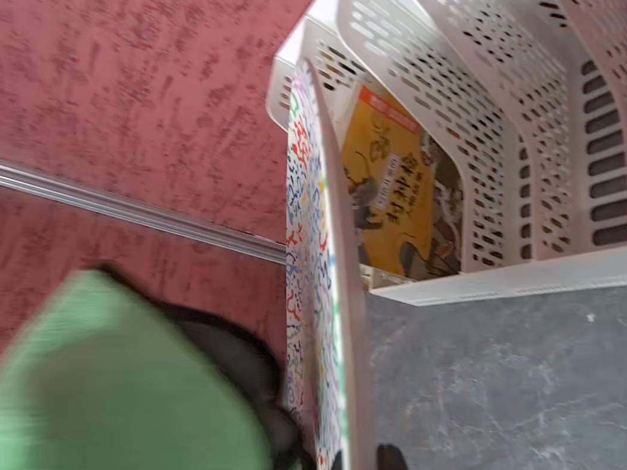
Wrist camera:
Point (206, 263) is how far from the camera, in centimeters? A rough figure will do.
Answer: 95 cm.
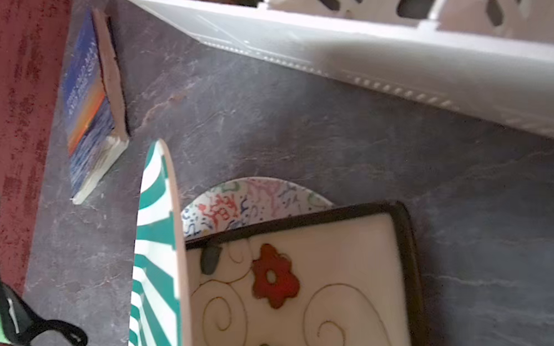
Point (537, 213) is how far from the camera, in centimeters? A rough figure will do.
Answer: 20 cm.
